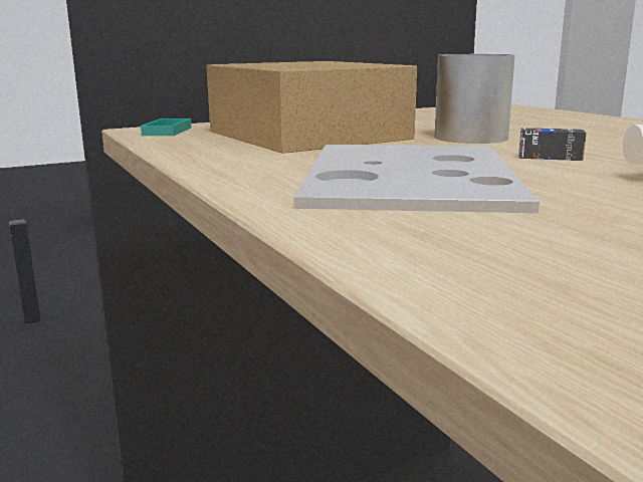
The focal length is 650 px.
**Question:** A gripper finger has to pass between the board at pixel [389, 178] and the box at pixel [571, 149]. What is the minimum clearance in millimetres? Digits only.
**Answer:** 23

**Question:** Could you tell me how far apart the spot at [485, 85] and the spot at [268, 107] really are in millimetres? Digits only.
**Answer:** 221

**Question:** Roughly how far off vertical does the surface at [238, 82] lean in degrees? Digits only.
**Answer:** 0

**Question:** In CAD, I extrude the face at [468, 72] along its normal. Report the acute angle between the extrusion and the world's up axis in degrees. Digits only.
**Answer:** 90

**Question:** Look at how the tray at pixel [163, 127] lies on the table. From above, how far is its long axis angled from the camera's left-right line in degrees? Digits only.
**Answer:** 84

